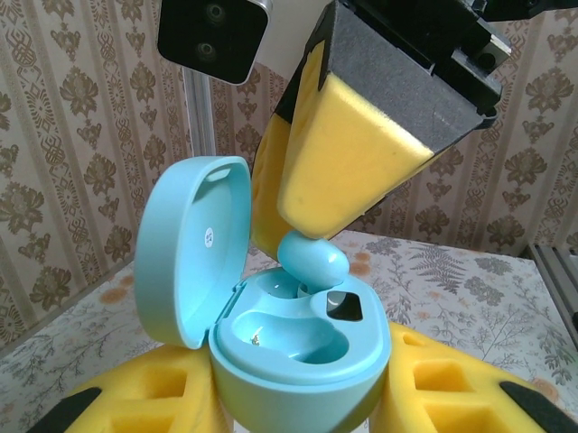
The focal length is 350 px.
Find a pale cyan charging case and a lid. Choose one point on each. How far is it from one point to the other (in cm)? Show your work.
Pale cyan charging case: pixel (295, 334), depth: about 7.9 cm
Lid: pixel (195, 225), depth: about 8.2 cm
Gap across the image: about 3.4 cm
Depth gap = 8.2 - 7.9 = 0.3 cm
Distance = sqrt(gap across the image^2 + depth gap^2) = sqrt(3.4^2 + 0.3^2) = 3.4 cm
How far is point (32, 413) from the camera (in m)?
0.380
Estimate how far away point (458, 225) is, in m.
0.732
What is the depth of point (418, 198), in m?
0.736
